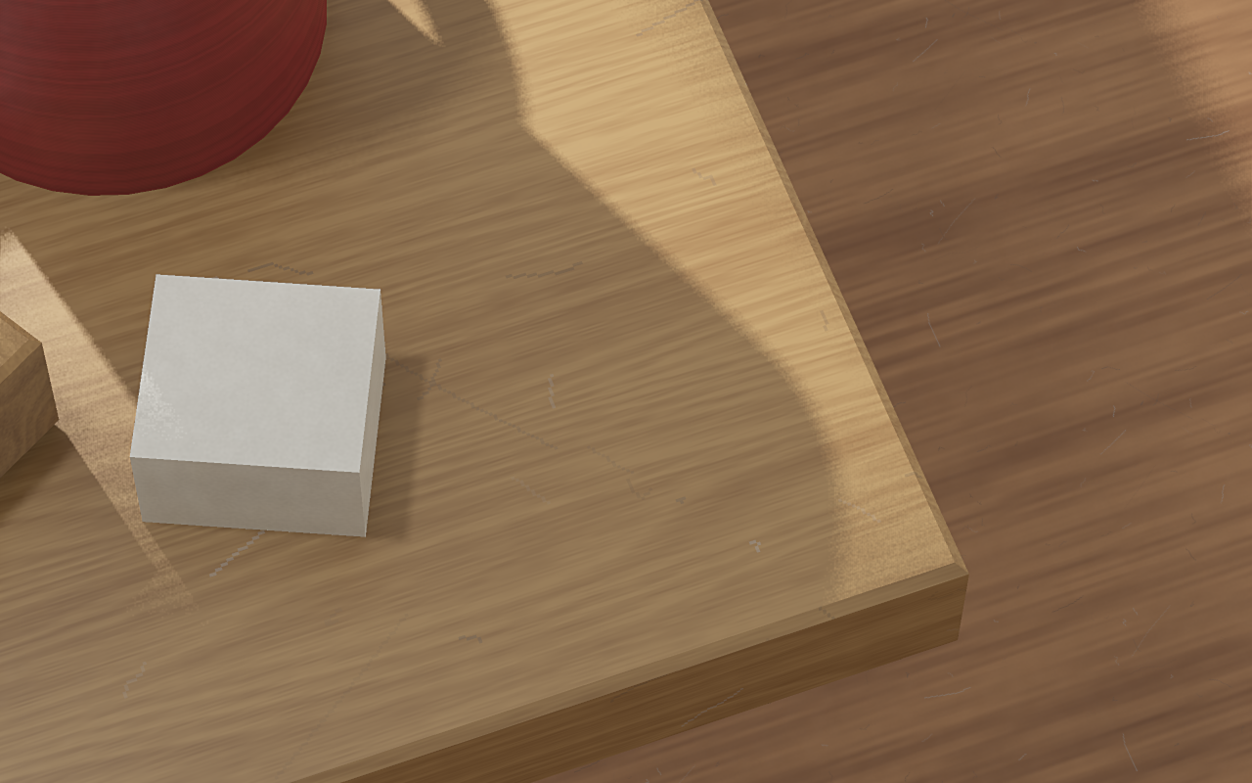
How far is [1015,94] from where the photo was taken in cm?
153.6

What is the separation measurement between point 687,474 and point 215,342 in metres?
0.08

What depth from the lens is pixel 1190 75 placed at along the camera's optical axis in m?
1.54

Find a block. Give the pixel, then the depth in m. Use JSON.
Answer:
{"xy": [259, 405], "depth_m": 0.714}

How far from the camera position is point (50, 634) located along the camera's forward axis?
0.72m

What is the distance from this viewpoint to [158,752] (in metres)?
0.71

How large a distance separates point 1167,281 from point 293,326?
0.81 m

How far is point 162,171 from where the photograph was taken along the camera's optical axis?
2.483 feet

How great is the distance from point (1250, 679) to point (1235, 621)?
21mm

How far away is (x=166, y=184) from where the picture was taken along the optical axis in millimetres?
761

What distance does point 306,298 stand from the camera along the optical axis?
724mm

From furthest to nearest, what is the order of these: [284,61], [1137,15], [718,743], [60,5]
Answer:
1. [1137,15]
2. [718,743]
3. [284,61]
4. [60,5]

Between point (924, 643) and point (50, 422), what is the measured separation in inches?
6.12

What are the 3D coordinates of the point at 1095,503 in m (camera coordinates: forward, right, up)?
(1.456, 0.159, -0.038)

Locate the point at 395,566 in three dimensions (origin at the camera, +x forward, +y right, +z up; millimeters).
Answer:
(726, -39, -29)

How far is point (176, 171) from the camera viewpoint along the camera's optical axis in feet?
2.49

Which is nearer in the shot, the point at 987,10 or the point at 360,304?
the point at 360,304

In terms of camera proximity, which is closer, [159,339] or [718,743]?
[159,339]
